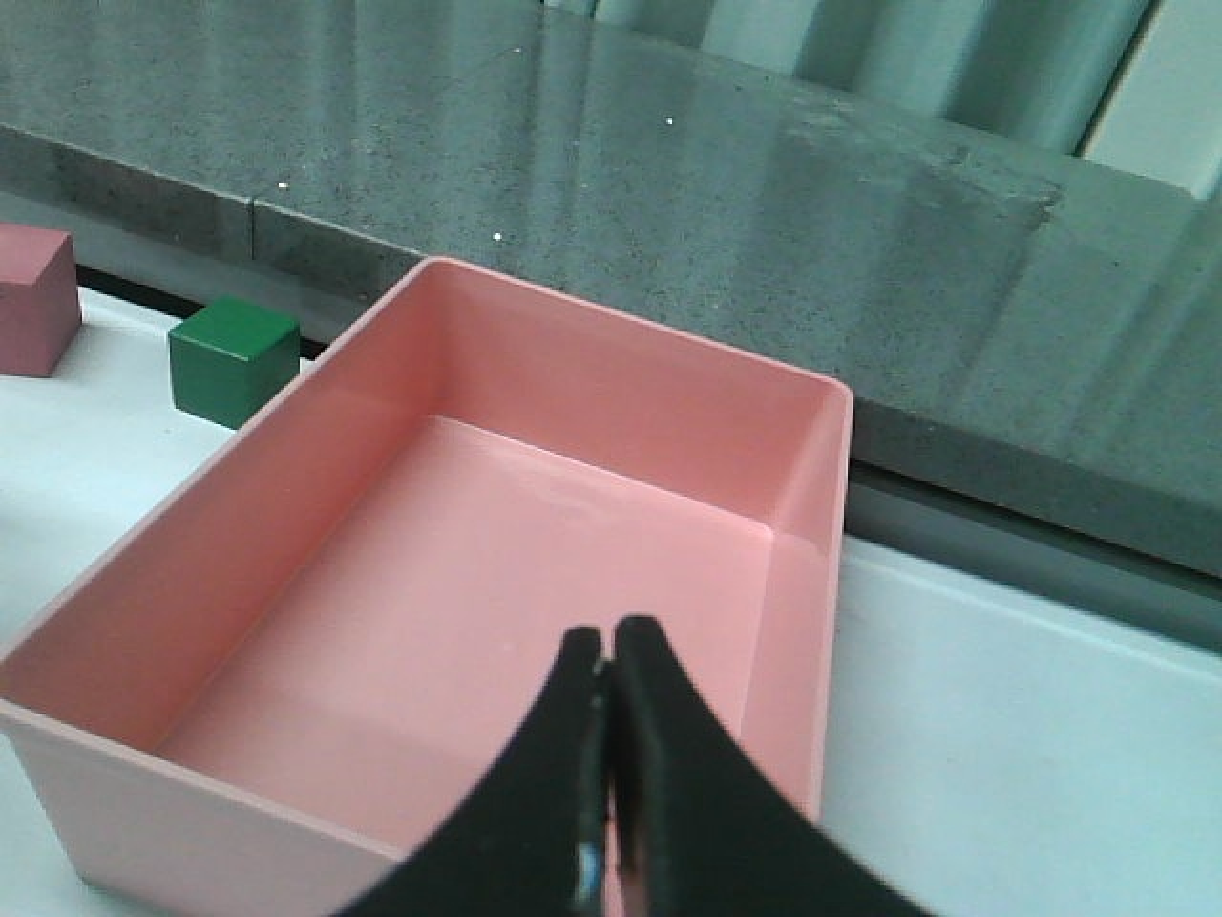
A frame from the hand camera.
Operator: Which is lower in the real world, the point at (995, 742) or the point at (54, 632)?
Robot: the point at (995, 742)
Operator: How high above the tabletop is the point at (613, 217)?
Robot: 8.8 cm
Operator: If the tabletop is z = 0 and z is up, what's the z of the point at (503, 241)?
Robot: 8.9 cm
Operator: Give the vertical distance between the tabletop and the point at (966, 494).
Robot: 5.3 cm
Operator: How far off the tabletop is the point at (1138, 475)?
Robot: 9.1 cm
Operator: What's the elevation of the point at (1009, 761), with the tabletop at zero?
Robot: 0.0 cm
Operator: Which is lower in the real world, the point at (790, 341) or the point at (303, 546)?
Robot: the point at (303, 546)
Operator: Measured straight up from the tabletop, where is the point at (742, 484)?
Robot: 2.2 cm
